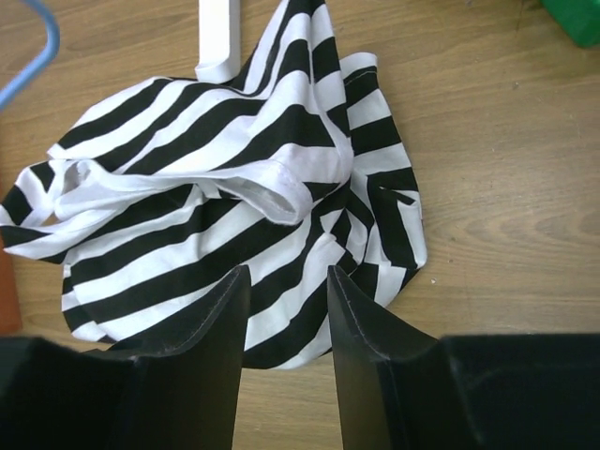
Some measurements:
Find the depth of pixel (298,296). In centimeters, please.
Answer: 23
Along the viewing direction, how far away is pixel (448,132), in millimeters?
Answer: 253
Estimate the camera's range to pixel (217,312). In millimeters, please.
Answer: 96
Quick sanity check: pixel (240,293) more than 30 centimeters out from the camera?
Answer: No.
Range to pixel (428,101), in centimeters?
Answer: 26
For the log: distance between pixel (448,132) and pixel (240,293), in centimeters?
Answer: 20
